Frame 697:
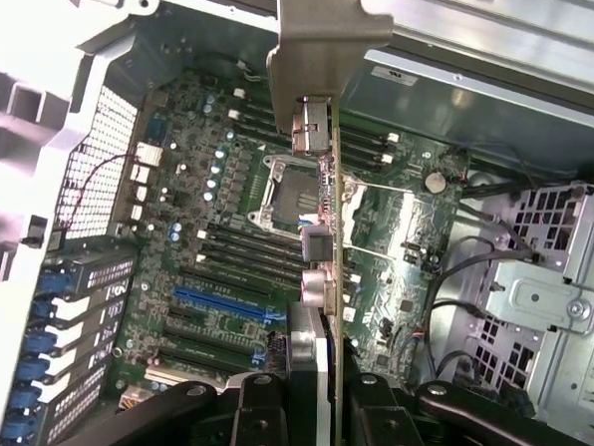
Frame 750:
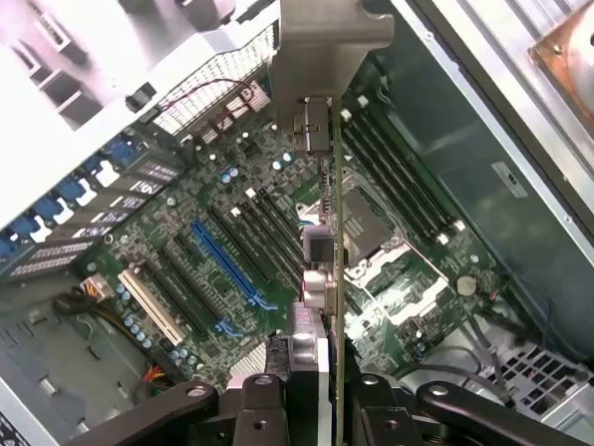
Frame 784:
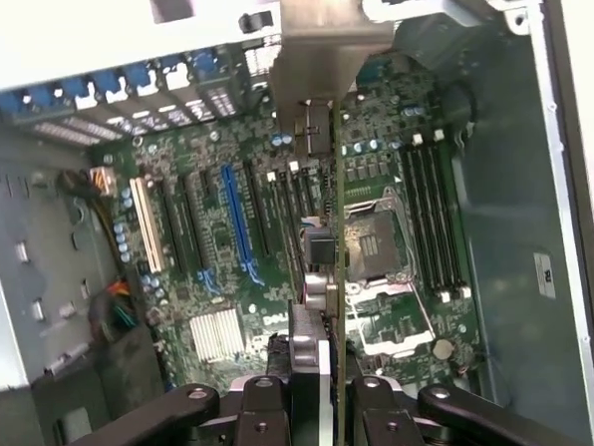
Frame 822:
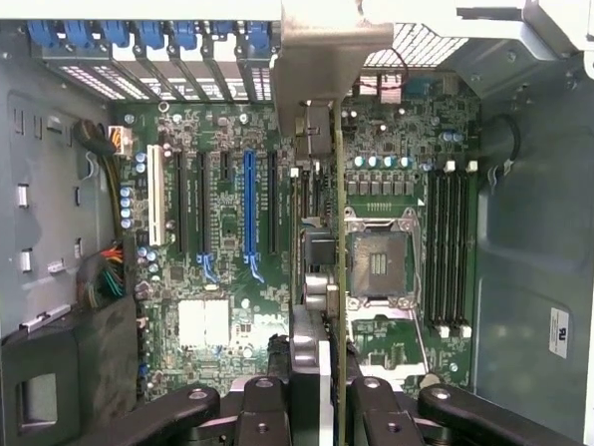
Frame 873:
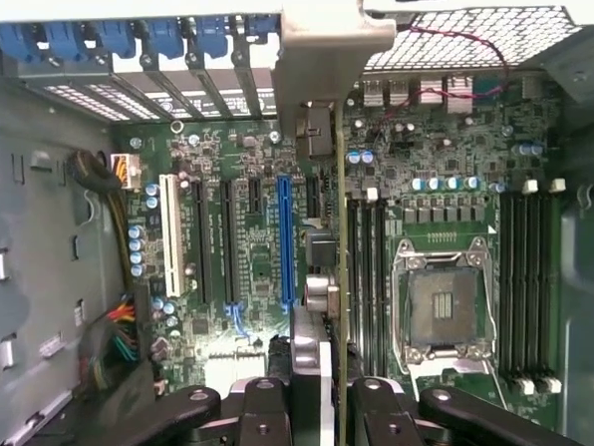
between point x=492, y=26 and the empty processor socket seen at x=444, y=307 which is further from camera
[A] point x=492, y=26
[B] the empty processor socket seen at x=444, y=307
B
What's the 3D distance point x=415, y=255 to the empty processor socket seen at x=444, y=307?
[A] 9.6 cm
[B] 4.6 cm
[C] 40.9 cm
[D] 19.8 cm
B
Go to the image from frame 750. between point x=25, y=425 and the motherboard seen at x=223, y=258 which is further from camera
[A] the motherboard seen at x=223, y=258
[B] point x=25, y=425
A
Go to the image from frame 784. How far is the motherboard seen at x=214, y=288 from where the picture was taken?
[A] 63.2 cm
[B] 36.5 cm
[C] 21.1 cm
B
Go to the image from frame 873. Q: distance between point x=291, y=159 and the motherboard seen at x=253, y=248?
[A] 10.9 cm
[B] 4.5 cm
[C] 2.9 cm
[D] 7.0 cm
D
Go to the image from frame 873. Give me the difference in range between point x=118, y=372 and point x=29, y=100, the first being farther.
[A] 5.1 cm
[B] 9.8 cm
A
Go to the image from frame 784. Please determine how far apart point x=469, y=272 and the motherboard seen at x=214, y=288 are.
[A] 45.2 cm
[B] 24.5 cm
B
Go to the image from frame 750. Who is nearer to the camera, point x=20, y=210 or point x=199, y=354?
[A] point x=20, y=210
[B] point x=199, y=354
A
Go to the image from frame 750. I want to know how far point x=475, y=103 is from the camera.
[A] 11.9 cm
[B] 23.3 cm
B
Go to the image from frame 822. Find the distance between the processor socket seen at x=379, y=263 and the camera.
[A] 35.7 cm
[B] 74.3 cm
A
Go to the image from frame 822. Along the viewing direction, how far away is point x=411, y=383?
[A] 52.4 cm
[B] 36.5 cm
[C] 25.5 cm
B
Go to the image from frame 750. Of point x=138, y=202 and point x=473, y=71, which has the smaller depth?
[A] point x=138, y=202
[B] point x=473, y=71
B
